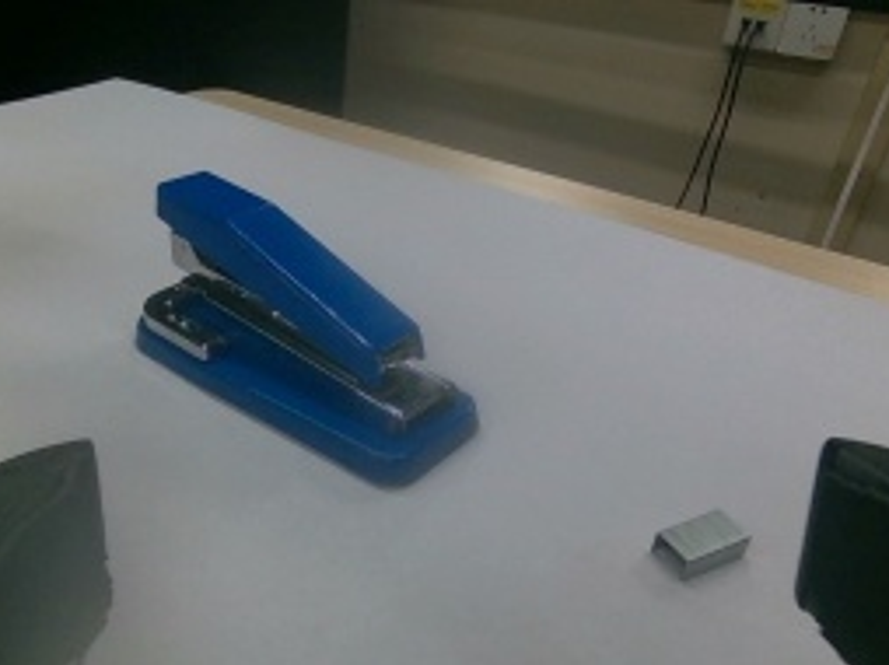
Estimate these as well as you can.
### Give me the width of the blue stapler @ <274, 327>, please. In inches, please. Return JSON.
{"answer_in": 2.3}

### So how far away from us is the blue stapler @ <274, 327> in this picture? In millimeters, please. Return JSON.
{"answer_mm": 264}

